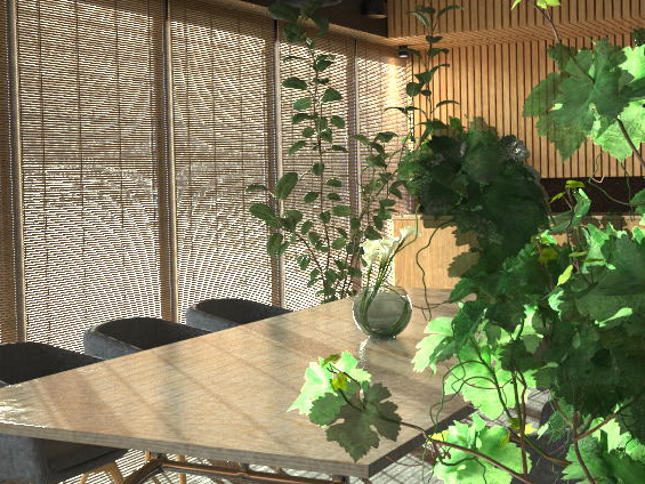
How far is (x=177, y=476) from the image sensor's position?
5.99 metres

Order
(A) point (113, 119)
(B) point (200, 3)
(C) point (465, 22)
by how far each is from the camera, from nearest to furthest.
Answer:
1. (A) point (113, 119)
2. (B) point (200, 3)
3. (C) point (465, 22)

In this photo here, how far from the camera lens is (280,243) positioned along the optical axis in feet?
27.4

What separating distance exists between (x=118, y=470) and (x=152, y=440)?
186 centimetres

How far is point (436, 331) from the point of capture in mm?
1028

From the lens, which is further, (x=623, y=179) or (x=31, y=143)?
(x=623, y=179)

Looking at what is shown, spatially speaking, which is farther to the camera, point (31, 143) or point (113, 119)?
point (113, 119)

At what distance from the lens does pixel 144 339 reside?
591 cm

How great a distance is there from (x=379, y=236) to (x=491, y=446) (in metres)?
7.97

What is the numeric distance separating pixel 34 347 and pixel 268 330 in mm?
1163

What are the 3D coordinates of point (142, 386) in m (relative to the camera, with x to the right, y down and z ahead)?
(-0.70, 0.56, 4.00)

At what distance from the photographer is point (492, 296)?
93 centimetres

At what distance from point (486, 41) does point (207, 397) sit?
7378mm

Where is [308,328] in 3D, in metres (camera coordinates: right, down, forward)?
(-0.07, 0.45, 5.35)

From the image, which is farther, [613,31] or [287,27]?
[613,31]

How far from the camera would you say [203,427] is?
10.9ft

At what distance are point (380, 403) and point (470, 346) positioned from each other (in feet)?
0.38

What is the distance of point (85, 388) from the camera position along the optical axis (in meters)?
4.00

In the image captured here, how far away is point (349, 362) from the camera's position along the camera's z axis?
1104mm

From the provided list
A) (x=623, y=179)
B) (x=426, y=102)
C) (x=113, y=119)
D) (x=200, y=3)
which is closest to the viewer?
(x=113, y=119)

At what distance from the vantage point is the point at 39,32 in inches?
246

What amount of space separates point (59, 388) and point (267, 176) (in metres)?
4.68

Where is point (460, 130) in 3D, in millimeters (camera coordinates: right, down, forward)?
(130, -105, 945)
